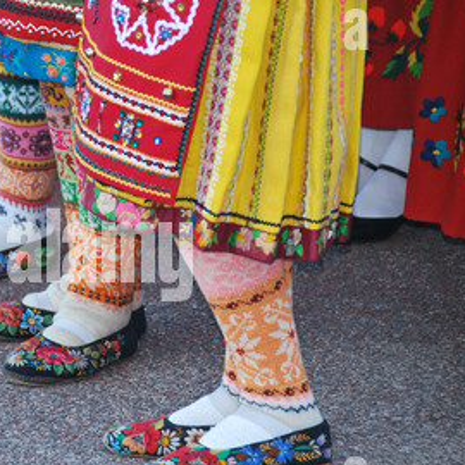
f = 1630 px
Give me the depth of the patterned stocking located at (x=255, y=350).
7 feet, roughly.

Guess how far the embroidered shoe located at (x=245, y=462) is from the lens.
7 feet.

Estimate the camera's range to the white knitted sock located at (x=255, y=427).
About 7 feet from the camera.

